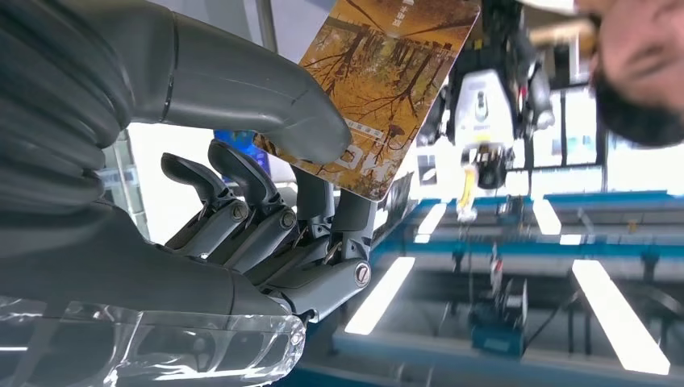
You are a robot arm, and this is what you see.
the surface at (543, 113) depth from viewpoint: 1.57 m
the surface at (465, 59) z distance from camera: 1.68 m
real distance the surface at (465, 59) to the surface at (543, 113): 0.44 m
